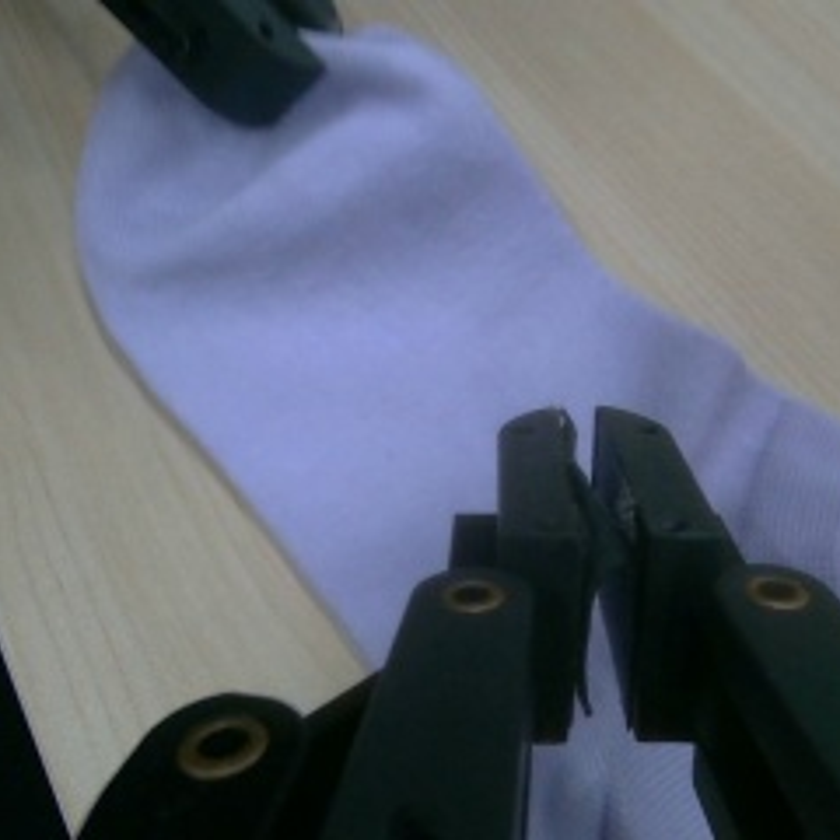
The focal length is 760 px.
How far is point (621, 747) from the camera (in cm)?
10.8
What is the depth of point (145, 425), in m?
0.14
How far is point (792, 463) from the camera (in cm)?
14.5
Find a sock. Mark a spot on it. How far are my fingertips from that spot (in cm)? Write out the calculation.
Where the fingertips would meet: pixel (565, 478), depth ≈ 11.2 cm
Sock: pixel (362, 299), depth ≈ 15.8 cm
Forward = object depth − fingertip depth = 15.8 − 11.2 = 4.6 cm
Right of the fingertips ≈ -3.9 cm
Down from the fingertips ≈ -3.4 cm
Straight-line distance = √(forward² + right² + down²) = √(4.6² + (-3.9)² + (-3.4)²) = 6.9 cm
